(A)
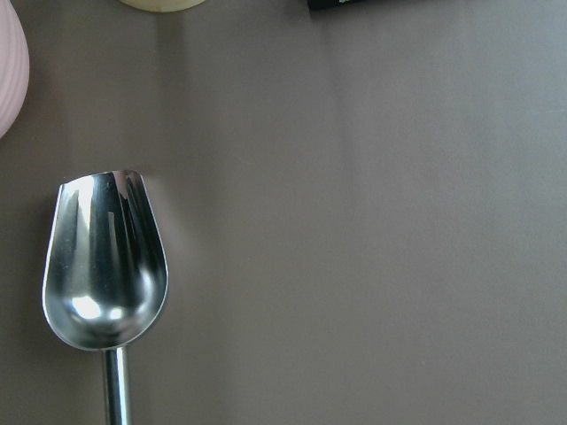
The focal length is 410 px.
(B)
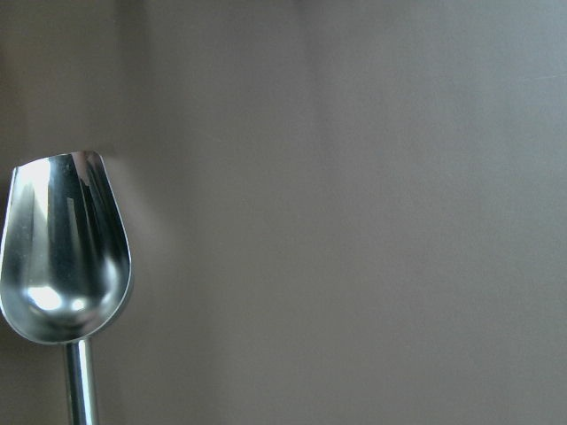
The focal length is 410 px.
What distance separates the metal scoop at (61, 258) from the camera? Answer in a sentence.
I'd estimate 31.2 centimetres.
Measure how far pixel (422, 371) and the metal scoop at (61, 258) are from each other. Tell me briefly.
Approximately 29.8 centimetres.
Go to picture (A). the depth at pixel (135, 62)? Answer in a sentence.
That's 36.5 centimetres.
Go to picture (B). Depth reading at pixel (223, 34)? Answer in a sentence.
The camera is 33.9 centimetres from pixel (223, 34).
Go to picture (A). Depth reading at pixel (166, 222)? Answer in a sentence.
That's 35.7 centimetres.
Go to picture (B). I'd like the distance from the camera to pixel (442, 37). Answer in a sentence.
That's 34.2 centimetres.
